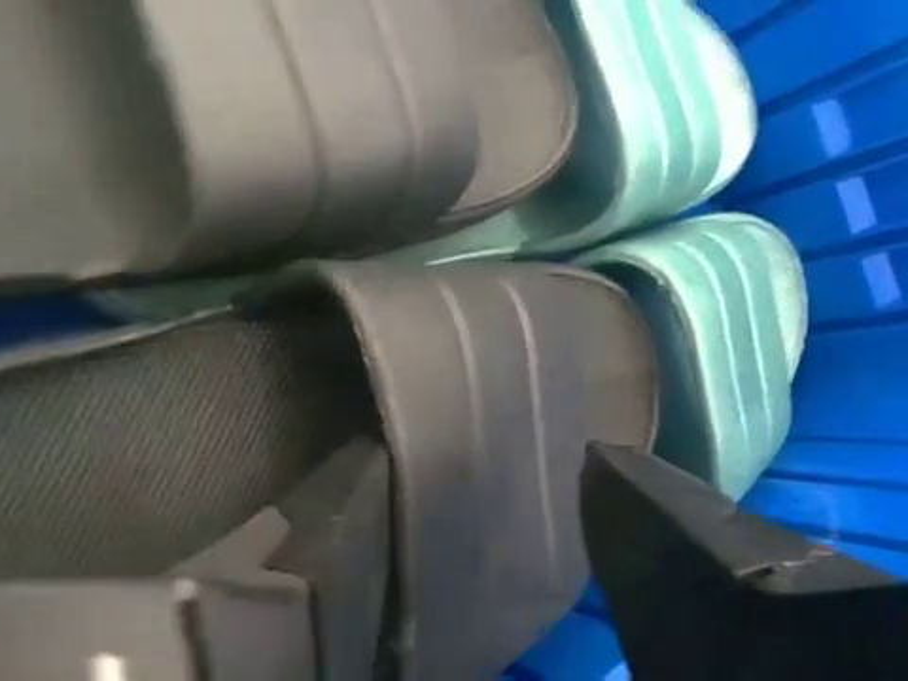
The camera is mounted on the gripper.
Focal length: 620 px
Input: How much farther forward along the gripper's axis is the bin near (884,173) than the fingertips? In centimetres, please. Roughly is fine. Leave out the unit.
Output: 14
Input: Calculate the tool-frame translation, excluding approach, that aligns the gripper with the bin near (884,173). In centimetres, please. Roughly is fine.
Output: right 16; up 4
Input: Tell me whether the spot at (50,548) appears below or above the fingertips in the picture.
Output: below
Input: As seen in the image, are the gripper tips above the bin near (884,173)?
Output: no
